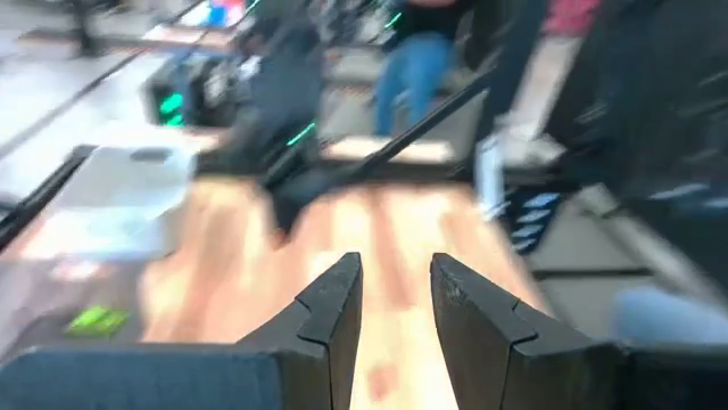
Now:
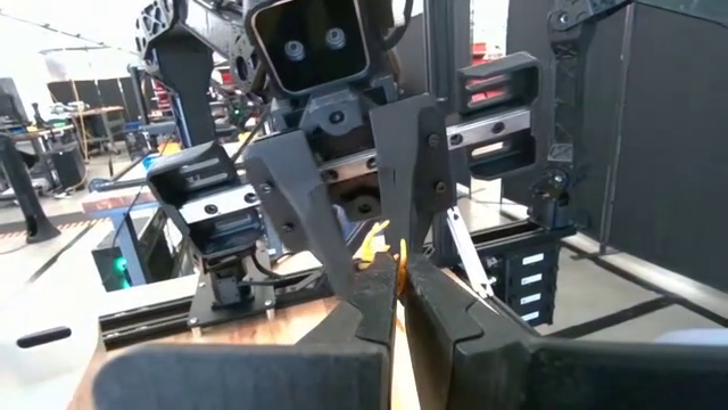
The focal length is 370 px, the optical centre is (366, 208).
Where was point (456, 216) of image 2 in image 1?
[494, 143]
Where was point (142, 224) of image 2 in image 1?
[195, 70]
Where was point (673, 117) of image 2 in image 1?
out of view
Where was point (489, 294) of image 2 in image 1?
[502, 212]
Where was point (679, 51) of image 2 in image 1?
out of view
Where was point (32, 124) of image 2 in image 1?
out of view
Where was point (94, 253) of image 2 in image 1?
[146, 86]
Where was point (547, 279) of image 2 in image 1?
[550, 218]
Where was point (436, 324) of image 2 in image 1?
on the gripper
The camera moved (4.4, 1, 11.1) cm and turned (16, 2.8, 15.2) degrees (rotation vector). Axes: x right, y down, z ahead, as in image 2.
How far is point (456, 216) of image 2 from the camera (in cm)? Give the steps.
In image 1: (494, 143)
Lens distortion: small
Without the rotation = (494, 143) rotated by (-16, -2.8, -15.2) degrees = (464, 218)
Disparity in x = 464 − 456 = 8 px, too small to triangulate
Depth ≈ 60.8 cm
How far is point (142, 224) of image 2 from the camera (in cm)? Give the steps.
In image 1: (195, 70)
Lens distortion: small
Without the rotation = (195, 70) rotated by (-16, -2.8, -15.2) degrees = (165, 226)
Disparity in x = 165 − 142 = 23 px
Pixels from centre = 165 − 366 = -201 px
Depth = (focal length × move right − pixels from centre × move ahead) ÷ disparity = (370 × 4.4 − (-201) × 11.1) ÷ 23 = (1628 − (-2231.1)) ÷ 23 = 3859.1 ÷ 23 = 167.8 cm
